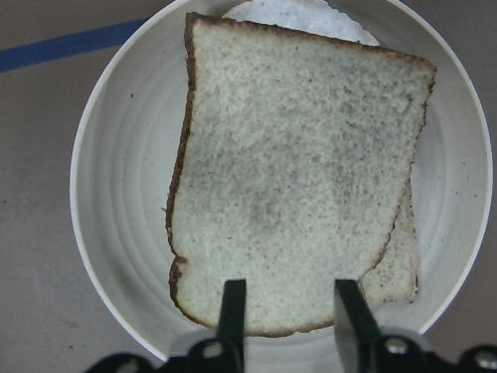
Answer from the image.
Quick one: the bread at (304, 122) narrower than 0.2 m? (yes/no) -> yes
Consider the bread. Is the plate at (127, 140) to its right or its left in the image? -> left
